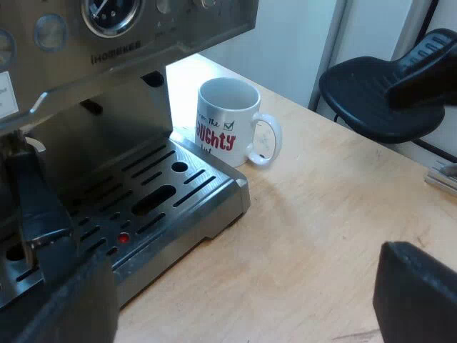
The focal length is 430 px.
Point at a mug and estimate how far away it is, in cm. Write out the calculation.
Position in the image: (229, 116)
Endpoints: (238, 79), (238, 165)
Span in pixels = 165 − 79 = 86 px
Actual span ≈ 11.4 cm
Depth = focal length × actual span ÷ span in pixels = 430 × 11.4 ÷ 86 = 57.0 cm
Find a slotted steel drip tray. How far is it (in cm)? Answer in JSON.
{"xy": [145, 209], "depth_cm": 43.9}
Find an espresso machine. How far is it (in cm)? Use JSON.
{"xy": [108, 196], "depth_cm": 44.2}
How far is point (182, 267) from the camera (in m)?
0.456
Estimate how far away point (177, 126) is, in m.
0.639
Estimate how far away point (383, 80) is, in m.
1.171
